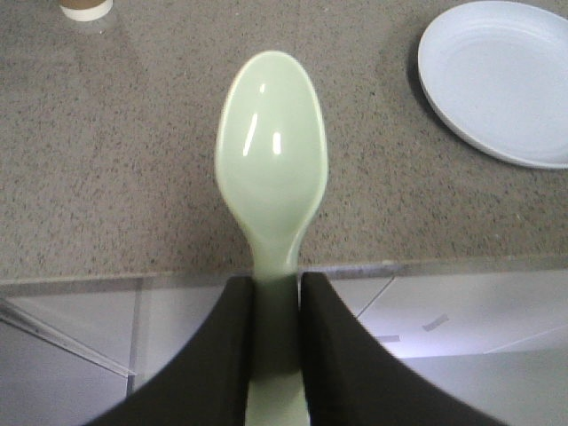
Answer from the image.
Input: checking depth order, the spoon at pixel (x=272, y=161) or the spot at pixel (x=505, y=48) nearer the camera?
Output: The spoon at pixel (x=272, y=161) is in front.
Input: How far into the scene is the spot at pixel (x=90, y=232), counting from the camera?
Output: It's roughly 0.380 m from the lens.
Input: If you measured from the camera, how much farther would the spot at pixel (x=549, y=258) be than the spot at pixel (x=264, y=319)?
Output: Estimated 0.281 m.
